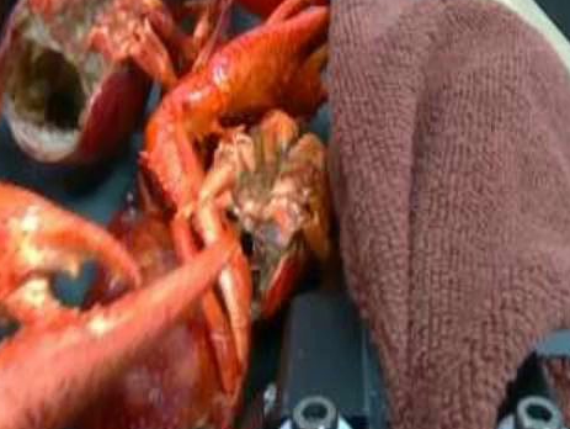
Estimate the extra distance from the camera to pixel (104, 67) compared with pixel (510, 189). 3.4 centimetres
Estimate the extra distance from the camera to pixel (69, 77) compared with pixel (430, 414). 6.0 centimetres
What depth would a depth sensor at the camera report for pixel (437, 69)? 13.1 centimetres
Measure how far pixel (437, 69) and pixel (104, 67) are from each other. 8.0 centimetres
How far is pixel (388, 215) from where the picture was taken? 11.2 centimetres
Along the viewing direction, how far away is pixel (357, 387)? 10.0 centimetres
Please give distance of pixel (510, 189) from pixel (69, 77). 10.7 centimetres
